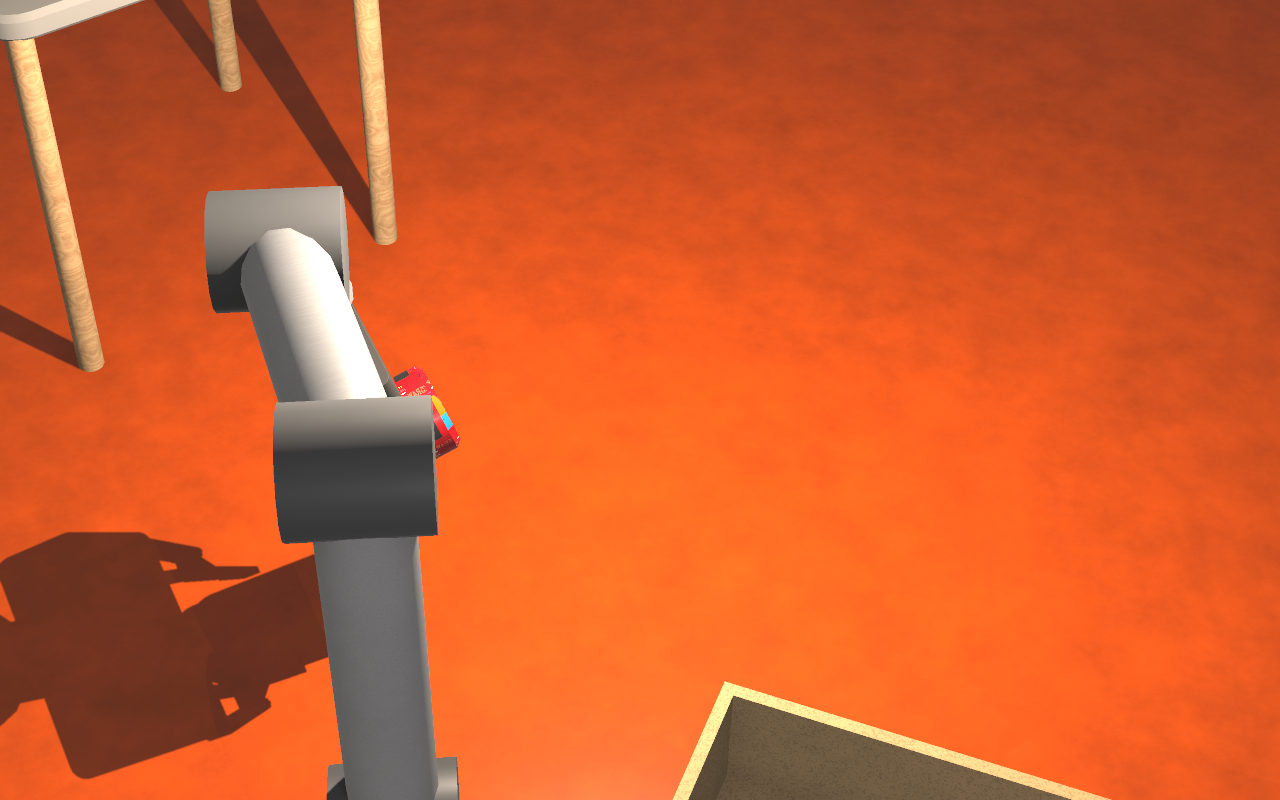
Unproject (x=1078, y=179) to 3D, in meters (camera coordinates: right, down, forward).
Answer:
(0.544, -0.274, 2.554)

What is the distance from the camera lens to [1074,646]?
79.26 inches

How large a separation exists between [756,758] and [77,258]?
89.6 cm

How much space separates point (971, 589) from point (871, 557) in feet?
0.346

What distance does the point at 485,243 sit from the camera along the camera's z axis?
244.2 cm

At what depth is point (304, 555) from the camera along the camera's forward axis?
2079mm

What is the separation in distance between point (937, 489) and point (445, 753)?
0.603m

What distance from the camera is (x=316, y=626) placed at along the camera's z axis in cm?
201.3

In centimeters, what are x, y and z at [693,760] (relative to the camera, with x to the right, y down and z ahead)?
(4.6, 30.8, 175.9)

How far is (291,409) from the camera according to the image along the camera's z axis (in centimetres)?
137.2

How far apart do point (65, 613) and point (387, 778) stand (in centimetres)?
57.8

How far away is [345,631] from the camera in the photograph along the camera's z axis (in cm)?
146.4

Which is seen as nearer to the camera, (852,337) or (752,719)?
(752,719)

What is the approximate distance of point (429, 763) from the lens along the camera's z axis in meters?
1.603

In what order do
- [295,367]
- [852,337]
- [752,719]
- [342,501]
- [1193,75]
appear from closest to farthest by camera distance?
[342,501]
[295,367]
[752,719]
[852,337]
[1193,75]

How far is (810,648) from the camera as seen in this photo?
2.005 m

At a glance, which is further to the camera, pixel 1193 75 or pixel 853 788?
pixel 1193 75

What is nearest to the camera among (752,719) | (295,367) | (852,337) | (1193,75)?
(295,367)

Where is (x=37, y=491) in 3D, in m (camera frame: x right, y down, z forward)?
(-0.625, 0.095, 2.136)

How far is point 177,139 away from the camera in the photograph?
257.7cm

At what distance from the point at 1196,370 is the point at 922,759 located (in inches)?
29.04

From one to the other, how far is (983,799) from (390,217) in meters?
1.030
